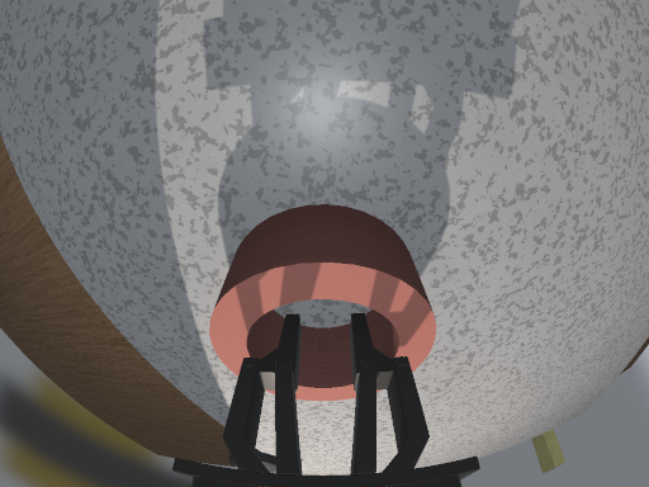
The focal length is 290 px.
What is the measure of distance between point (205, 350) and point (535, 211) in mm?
264

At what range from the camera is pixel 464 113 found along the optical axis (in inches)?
4.64

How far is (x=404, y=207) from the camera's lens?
14.6 cm

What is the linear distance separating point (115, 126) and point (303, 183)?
107 millimetres

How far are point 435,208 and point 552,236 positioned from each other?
9.8cm

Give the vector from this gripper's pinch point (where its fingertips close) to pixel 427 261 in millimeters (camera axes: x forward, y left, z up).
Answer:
(15, -61, 32)

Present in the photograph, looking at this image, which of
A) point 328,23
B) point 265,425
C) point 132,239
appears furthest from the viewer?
point 265,425

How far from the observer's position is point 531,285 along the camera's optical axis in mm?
181

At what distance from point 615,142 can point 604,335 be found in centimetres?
28.5

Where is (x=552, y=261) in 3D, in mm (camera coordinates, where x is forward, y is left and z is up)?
(169, -168, -14)

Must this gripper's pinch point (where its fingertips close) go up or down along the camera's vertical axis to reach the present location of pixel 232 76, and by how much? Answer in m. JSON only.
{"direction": "up", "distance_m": 0.117}

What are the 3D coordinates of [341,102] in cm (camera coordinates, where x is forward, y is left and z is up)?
(11.7, -0.8, 6.2)

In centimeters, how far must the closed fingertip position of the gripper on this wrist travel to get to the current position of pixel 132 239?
13.0

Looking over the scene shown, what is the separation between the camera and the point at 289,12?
94 mm

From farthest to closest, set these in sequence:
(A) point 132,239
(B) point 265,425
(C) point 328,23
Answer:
1. (B) point 265,425
2. (A) point 132,239
3. (C) point 328,23

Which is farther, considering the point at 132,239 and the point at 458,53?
the point at 132,239

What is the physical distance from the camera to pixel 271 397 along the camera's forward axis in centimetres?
26.1

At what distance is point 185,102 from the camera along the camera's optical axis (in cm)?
11.4

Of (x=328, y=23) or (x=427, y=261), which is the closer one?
(x=328, y=23)

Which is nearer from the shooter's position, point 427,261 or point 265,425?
point 427,261

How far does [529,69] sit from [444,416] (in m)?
0.38

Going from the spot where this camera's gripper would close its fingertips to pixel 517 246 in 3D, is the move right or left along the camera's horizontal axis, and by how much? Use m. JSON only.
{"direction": "right", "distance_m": 0.126}

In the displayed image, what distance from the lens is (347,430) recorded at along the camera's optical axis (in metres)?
0.32

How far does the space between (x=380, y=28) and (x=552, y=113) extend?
10.3 centimetres

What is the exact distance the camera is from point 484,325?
0.666 feet

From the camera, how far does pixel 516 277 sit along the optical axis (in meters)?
0.17

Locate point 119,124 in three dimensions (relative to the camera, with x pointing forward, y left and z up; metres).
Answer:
(0.117, 0.107, 0.062)
